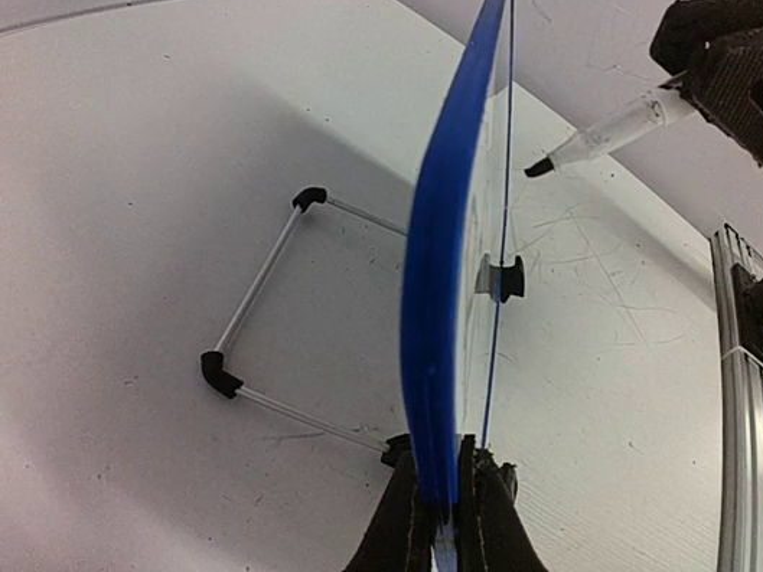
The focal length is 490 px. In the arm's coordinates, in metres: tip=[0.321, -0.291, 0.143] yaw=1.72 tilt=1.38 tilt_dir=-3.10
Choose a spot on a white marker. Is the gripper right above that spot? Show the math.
White marker: at (615, 137)
Going straight down, the gripper lands at: (300, 564)
Error right in the picture ~ 0.014 m
Error up in the picture ~ 0.058 m
Picture right, in the arm's axes = (cos(yaw), sin(yaw)) = (cos(1.72), sin(1.72)) = (-0.149, 0.989)
Picture up, in the arm's axes = (-sin(yaw), cos(yaw)) = (-0.989, -0.149)
Move = error right * picture right + error up * picture up = 0.014 * (-0.149, 0.989) + 0.058 * (-0.989, -0.149) = (-0.059, 0.005) m
Target = tip + move = (0.321, -0.291) + (-0.059, 0.005) = (0.262, -0.286) m
Distance to move = sqrt((-0.059)**2 + 0.005**2) = 0.059 m
Lined up (within 0.02 m)? 0.059 >= 0.02, so no
